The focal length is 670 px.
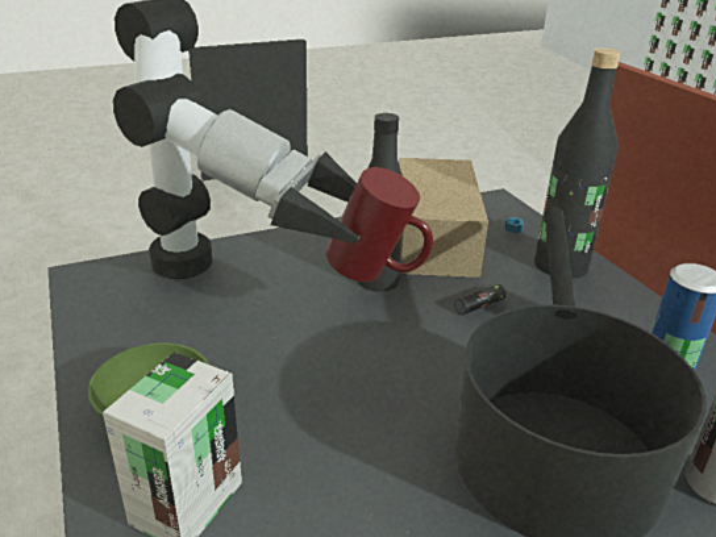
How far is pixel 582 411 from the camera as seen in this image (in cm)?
70.3

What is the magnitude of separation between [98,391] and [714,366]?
0.683 m

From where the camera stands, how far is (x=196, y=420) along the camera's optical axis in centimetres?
51.3

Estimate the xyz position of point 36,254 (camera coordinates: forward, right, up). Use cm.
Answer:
(243.3, -119.0, 5.1)

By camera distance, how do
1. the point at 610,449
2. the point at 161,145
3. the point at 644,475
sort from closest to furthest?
the point at 644,475, the point at 610,449, the point at 161,145

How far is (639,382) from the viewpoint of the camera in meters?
0.659

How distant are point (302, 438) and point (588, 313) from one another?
311 mm

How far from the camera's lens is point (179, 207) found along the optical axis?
854 mm

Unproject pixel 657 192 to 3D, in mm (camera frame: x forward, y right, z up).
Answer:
(1071, 476, 121)

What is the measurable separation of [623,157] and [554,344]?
1.836 ft

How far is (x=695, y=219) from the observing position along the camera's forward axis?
1015 mm

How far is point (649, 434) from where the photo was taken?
2.155ft

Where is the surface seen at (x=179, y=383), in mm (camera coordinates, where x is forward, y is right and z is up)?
(531, -143, -92)

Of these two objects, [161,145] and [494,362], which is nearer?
[494,362]

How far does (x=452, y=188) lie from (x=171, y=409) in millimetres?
584

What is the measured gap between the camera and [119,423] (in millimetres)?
498

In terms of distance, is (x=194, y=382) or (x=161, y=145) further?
(x=161, y=145)

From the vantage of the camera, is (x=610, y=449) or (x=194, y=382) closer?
(x=194, y=382)

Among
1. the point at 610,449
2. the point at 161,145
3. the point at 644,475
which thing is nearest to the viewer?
the point at 644,475

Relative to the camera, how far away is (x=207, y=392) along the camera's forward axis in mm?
523

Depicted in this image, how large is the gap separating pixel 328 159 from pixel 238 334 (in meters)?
0.238

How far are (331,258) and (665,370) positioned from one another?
34.3 centimetres

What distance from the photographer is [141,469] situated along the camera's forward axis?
1.688 feet
